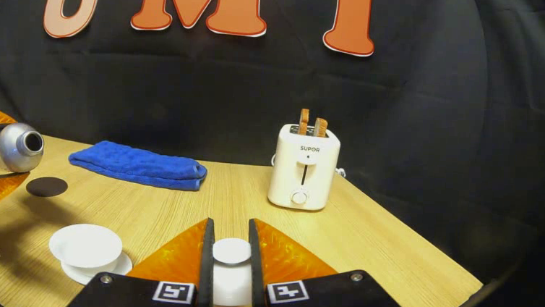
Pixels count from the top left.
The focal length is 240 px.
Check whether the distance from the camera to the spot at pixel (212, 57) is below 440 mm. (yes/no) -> No
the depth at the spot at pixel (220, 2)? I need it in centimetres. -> 48.2
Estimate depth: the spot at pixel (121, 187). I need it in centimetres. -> 44.2
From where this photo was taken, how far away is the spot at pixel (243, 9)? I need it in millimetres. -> 499
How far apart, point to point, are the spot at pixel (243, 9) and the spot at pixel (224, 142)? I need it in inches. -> 17.3
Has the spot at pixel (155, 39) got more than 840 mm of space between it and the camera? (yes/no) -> No
